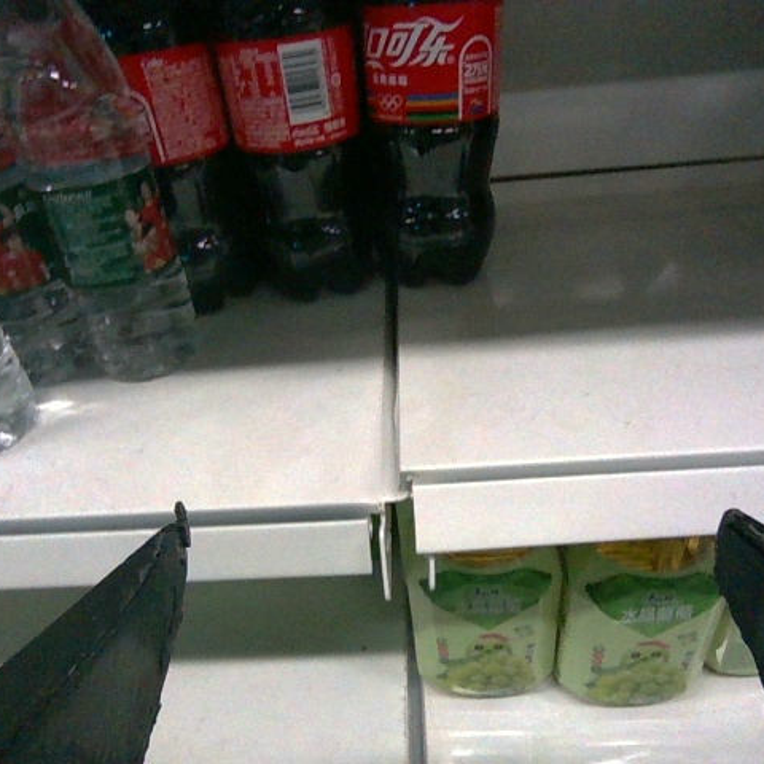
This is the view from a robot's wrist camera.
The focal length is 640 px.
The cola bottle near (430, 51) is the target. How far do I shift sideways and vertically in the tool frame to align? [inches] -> right 0.4, then up 2.3
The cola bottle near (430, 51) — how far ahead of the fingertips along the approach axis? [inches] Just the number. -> 11.7
